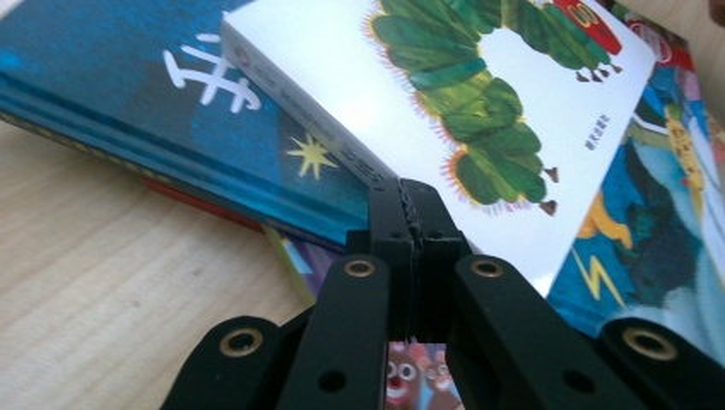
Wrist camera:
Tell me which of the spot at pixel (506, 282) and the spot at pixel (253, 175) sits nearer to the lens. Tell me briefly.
That would be the spot at pixel (506, 282).

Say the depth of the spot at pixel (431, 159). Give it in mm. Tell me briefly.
Around 106 mm.

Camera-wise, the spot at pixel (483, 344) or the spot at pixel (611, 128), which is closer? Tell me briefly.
That would be the spot at pixel (483, 344).

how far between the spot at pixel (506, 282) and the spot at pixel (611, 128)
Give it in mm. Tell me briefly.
Roughly 136 mm.

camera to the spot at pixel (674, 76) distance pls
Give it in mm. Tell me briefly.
Approximately 214 mm.

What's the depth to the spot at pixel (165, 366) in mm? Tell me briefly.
Looks like 111 mm.

